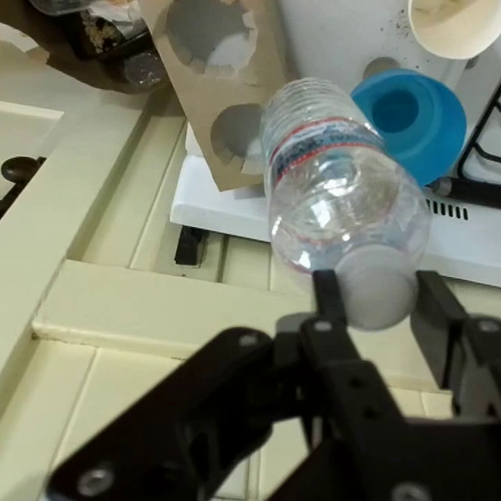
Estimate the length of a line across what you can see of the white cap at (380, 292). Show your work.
Actual span ~ 2.7 cm
Endpoints: (369, 245), (389, 326)
Apparent span = sqrt((389 - 369)**2 + (326 - 245)**2) = 83 px
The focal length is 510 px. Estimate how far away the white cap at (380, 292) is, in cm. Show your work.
Distance from the camera = focal length * actual span / apparent span = 510 * 2.7 / 83 = 16.6 cm
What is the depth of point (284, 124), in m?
0.24
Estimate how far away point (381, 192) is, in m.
0.18
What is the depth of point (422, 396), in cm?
55.2
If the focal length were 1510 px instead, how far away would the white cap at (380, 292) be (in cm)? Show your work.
Distance from the camera = focal length * actual span / apparent span = 1510 * 2.7 / 83 = 49.1 cm
